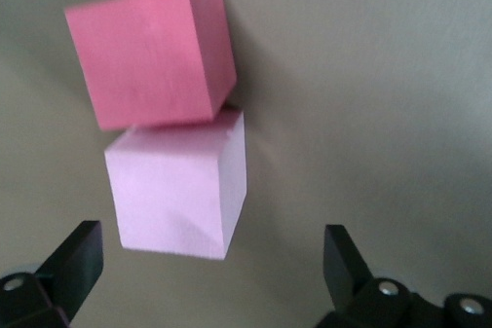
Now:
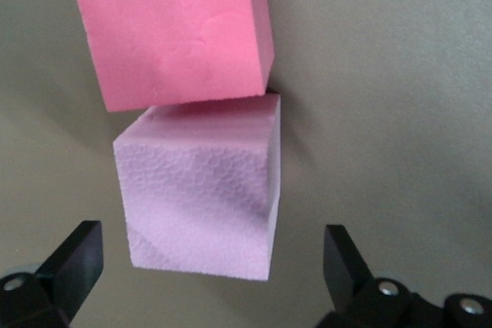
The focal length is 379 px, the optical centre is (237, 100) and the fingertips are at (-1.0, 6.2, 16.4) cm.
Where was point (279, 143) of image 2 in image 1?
[242, 145]
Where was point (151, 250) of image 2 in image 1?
[135, 235]
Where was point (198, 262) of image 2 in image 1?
[171, 244]
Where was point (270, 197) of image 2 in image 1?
[225, 194]
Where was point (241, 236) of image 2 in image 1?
[202, 224]
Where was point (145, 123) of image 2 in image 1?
[130, 135]
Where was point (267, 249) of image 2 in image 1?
[223, 234]
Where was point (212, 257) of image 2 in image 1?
[182, 240]
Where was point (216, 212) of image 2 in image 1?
[183, 207]
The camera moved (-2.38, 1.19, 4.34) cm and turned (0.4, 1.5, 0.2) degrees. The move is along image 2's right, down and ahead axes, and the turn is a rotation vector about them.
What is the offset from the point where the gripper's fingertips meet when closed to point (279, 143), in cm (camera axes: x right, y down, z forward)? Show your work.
Same point in image 1: (242, 145)
Lens distortion: small
Corrected for the turn = (242, 145) rotated by (-0.4, -1.5, -0.2) degrees = (232, 148)
Disparity in x = 232 − 279 = -47 px
Pixels from centre = 232 − 237 = -5 px
Depth = (focal length × move right − pixels from centre × move ahead) / disparity = (379 × (-2.38) − (-5) × 4.34) / (-47) = (-902.02 − (-21.7)) / (-47) = -880.32 / (-47) = 18.7 cm
Right of the camera = (x − centre x) × depth / focal length = (279 − 237) × 18.7 / 379 = 2.1 cm
Down from the camera = (y − centre y) × depth / focal length = (143 − 100) × 18.7 / 379 = 2.1 cm
From the fingertips = (right, down, depth) − fingertips = (2.1, 2.1, 18.7) − (-1.0, 6.2, 16.4) = (3.1, -4.1, 2.3) cm
Is that point where the fingertips would close? no
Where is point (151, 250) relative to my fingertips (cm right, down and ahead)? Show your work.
Same point in image 1: (135, 235)
Lens distortion: small
Corrected for the turn = (135, 235) rotated by (-0.4, -1.5, -0.2) degrees = (124, 239)
Disparity in x = 124 − 151 = -27 px
Pixels from centre = 124 − 237 = -113 px
Depth = (focal length × move right − pixels from centre × move ahead) / disparity = (379 × (-2.38) − (-113) × 4.34) / (-27) = (-902.02 − (-490.42)) / (-27) = -411.6 / (-27) = 15.2 cm
Right of the camera = (x − centre x) × depth / focal length = (151 − 237) × 15.2 / 379 = -3.4 cm
Down from the camera = (y − centre y) × depth / focal length = (250 − 100) × 15.2 / 379 = 6.0 cm
From the fingertips = (right, down, depth) − fingertips = (-3.4, 6.0, 15.2) − (-1.0, 6.2, 16.4) = (-2.4, -0.2, -1.2) cm
Is that point where the fingertips would close? maybe
